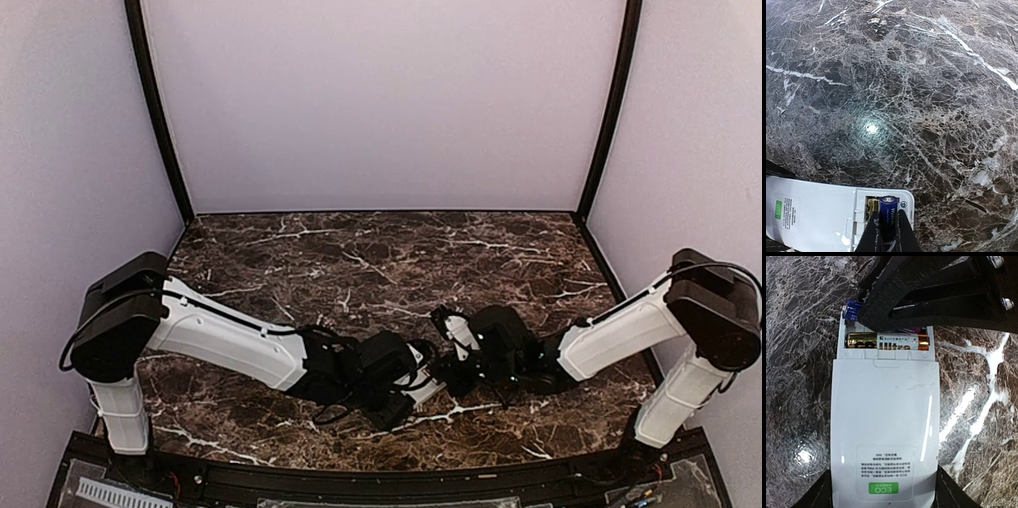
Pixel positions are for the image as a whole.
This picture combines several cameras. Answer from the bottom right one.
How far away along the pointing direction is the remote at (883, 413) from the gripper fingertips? 9 millimeters
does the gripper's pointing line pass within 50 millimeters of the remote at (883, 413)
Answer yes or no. yes
